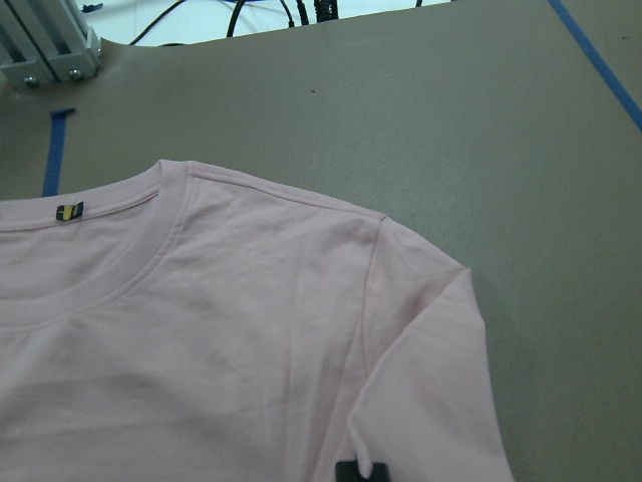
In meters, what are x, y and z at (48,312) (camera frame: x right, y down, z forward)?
(-0.153, 0.041, 0.259)

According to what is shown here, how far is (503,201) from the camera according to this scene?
0.947 ft

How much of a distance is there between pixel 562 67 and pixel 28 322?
1.300 feet

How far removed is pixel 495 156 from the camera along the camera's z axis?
30.7 cm

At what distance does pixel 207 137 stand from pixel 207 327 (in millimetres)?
140

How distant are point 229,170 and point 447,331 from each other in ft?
0.561

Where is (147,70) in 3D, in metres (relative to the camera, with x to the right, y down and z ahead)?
(-0.135, -0.131, 0.359)

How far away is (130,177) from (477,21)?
29.8 cm

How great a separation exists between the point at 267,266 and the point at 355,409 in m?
0.102

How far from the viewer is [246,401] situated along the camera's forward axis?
0.759 feet

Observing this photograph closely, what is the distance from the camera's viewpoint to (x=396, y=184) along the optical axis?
298 mm

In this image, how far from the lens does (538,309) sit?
0.252m

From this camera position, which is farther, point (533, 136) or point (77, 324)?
point (533, 136)

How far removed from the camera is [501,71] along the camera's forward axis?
1.143ft

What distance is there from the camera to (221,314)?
25.5 cm

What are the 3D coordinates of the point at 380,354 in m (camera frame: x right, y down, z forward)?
(0.030, 0.060, 0.241)

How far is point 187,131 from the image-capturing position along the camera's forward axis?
0.327 m

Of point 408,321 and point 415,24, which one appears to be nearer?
point 408,321

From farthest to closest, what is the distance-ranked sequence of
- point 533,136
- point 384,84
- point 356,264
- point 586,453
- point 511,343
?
point 384,84 > point 533,136 > point 356,264 > point 511,343 > point 586,453

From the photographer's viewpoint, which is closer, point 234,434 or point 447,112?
point 234,434

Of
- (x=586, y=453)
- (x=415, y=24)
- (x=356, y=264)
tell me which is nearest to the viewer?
(x=586, y=453)

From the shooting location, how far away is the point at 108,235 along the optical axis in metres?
0.284

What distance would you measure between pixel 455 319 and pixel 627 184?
0.154m
